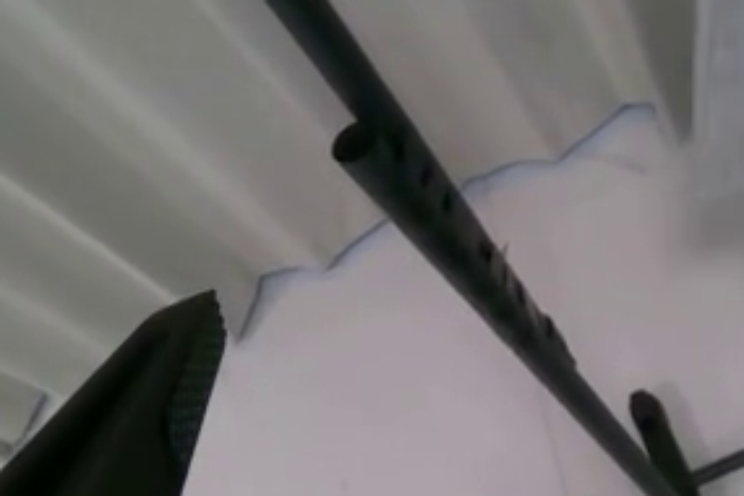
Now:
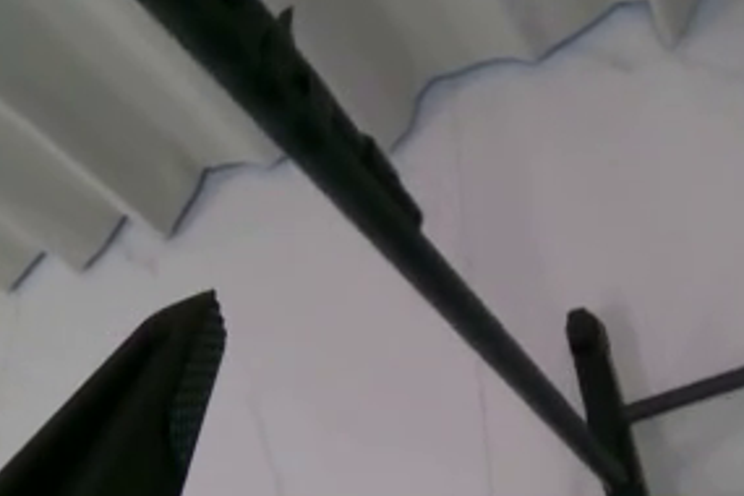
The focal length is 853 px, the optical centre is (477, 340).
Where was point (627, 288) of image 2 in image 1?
[676, 365]
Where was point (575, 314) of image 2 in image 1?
[636, 396]
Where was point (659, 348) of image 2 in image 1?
[711, 420]
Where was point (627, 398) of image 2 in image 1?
[692, 465]
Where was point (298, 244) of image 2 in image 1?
[363, 343]
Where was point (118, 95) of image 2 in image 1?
[186, 224]
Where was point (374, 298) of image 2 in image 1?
[444, 389]
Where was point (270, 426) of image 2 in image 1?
out of view
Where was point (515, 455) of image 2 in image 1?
out of view
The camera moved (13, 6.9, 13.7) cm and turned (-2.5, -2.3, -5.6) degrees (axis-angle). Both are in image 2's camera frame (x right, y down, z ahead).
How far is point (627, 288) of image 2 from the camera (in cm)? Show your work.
Match in image 1: (676, 365)
Lens distortion: small
With the camera's turn undone = (676, 365) rotated by (2.5, 2.3, 5.6) degrees = (711, 349)
Parallax in x = 711 - 627 = 84 px
Pixels from centre = 711 - 477 = 234 px
Depth = (focal length × move right - pixels from centre × move ahead) / parallax = (853 × 13 - 234 × 13.7) / 84 = (11089 - 3205.8) / 84 = 7883.2 / 84 = 93.8 cm
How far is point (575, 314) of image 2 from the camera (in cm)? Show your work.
Match in image 1: (636, 396)
Lens distortion: small
With the camera's turn undone = (636, 396) rotated by (2.5, 2.3, 5.6) degrees = (667, 376)
Parallax in x = 667 - 575 = 92 px
Pixels from centre = 667 - 477 = 190 px
Depth = (focal length × move right - pixels from centre × move ahead) / parallax = (853 × 13 - 190 × 13.7) / 92 = (11089 - 2603) / 92 = 8486 / 92 = 92.2 cm
